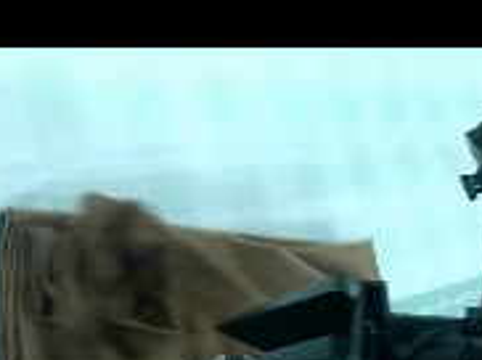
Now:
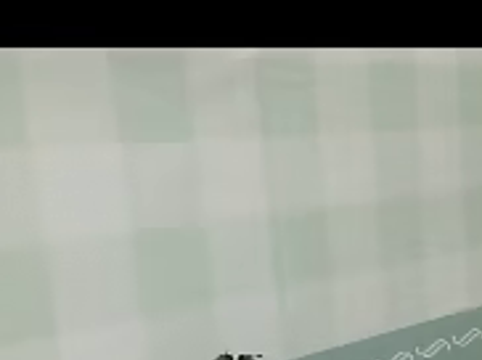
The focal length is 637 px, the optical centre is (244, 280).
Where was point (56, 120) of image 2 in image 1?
out of view
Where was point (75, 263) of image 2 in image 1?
out of view
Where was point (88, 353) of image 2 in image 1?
out of view
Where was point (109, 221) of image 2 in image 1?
out of view
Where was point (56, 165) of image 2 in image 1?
out of view
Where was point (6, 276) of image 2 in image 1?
out of view
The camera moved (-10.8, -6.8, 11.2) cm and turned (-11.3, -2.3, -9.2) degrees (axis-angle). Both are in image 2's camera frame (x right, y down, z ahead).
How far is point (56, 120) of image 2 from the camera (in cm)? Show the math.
In image 1: out of view, so can't triangulate
Depth by eye ≈ 27.1 cm
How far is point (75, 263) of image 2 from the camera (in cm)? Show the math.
In image 1: out of view, so can't triangulate
Depth by eye ≈ 27.8 cm
